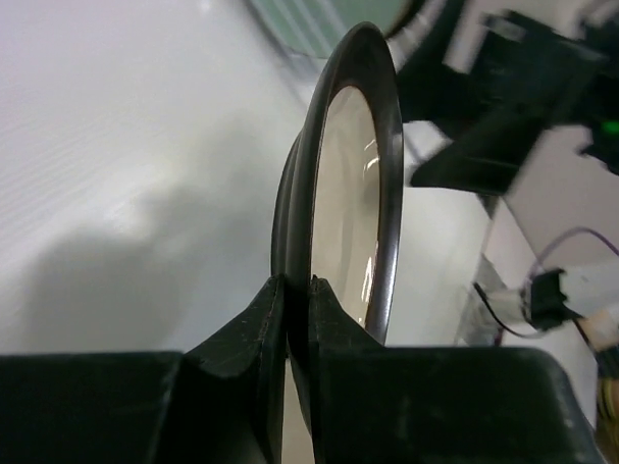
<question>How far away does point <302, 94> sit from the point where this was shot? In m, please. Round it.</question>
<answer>approx. 0.55 meters</answer>
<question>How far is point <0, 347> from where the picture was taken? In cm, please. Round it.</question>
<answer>approx. 28 centimeters</answer>
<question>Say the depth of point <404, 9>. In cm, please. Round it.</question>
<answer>approx. 49 centimeters</answer>
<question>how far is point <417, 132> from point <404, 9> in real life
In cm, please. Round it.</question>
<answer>approx. 28 centimeters</answer>
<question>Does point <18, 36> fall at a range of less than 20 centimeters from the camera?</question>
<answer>no</answer>
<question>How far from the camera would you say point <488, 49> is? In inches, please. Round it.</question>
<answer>approx. 12 inches</answer>
